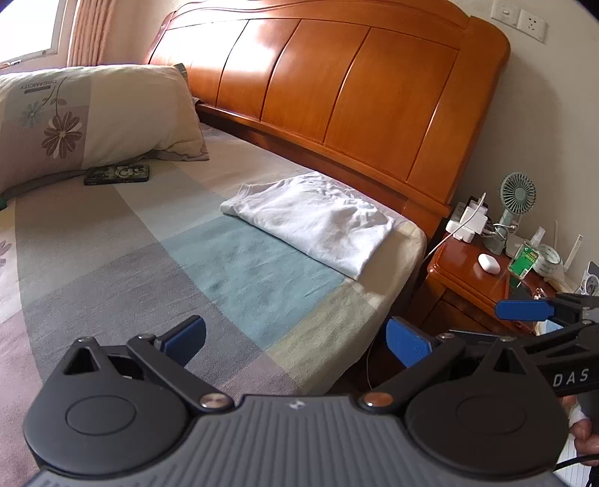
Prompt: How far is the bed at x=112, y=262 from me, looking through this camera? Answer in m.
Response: ~0.319 metres.

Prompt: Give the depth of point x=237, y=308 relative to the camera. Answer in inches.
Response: ~12.4 inches.

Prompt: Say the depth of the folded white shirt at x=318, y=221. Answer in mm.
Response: ~461 millimetres.

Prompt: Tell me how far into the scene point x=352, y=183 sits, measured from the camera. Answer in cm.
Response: ~70.2 centimetres.

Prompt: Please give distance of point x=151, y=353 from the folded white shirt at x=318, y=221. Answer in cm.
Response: ~40.2 centimetres.

